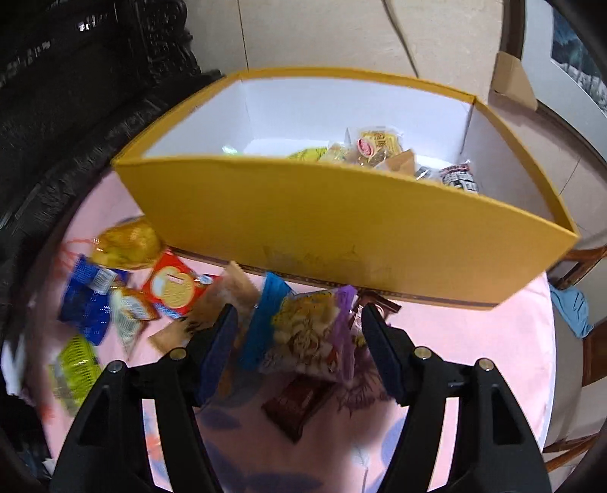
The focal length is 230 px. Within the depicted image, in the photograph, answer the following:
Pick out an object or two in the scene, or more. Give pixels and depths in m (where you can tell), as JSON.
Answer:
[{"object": "yellow box", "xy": [340, 227], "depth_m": 0.120}, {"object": "wooden chair", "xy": [583, 266]}, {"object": "purple-and-yellow packet", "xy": [310, 337], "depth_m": 0.138}]

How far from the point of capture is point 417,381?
6.1cm

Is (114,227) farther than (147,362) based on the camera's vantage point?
Yes

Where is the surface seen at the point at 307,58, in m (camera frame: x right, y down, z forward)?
(0.012, -0.351, 0.327)

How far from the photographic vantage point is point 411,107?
0.233m

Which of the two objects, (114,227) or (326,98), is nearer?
(114,227)

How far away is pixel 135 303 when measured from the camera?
154 millimetres

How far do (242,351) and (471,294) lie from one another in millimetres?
175

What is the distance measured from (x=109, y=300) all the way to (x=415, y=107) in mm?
415

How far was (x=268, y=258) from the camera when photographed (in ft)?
0.550

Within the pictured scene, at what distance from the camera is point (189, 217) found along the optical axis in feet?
0.492

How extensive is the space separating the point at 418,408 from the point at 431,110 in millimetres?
314

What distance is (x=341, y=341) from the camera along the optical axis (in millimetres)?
139

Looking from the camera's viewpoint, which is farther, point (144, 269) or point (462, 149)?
point (462, 149)

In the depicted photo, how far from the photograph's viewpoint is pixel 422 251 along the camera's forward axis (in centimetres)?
11.9

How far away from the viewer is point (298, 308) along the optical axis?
154 mm

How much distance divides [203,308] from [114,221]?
255 mm

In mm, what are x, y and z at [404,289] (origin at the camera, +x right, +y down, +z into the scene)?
(77, 31, 159)
